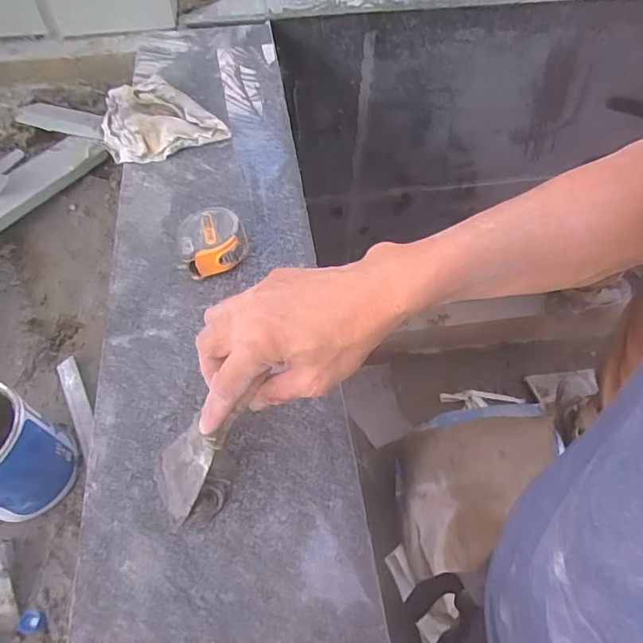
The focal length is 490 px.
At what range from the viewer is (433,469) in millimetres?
1357

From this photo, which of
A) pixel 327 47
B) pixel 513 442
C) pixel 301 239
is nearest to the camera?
pixel 301 239

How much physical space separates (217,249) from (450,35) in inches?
29.89

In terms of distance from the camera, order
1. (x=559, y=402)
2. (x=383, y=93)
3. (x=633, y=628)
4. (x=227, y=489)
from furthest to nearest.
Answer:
(x=559, y=402), (x=383, y=93), (x=227, y=489), (x=633, y=628)

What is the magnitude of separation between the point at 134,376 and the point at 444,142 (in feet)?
3.199

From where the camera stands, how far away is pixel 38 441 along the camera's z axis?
46.5 cm

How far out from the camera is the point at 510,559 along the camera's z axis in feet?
1.213

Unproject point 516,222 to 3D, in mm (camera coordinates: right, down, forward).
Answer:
(128, -65, 322)

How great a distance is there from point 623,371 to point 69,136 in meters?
1.585

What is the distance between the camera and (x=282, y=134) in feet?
2.247

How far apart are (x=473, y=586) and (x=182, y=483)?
28.6cm

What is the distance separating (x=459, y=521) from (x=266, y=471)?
1.065 metres

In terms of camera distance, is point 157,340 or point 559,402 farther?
point 559,402

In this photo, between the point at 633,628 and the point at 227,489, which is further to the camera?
the point at 227,489

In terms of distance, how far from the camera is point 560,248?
0.328 metres

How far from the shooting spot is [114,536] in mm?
384

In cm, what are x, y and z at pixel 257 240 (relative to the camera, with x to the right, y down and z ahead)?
(-7.4, -9.3, 56.3)

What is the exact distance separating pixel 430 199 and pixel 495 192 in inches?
6.84

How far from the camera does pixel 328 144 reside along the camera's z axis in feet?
3.696

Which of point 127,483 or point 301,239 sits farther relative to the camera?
point 301,239

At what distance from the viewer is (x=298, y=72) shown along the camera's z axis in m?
0.984

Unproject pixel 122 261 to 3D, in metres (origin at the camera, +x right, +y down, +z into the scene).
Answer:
(-0.222, -0.067, 0.546)

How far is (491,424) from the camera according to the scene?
4.673ft
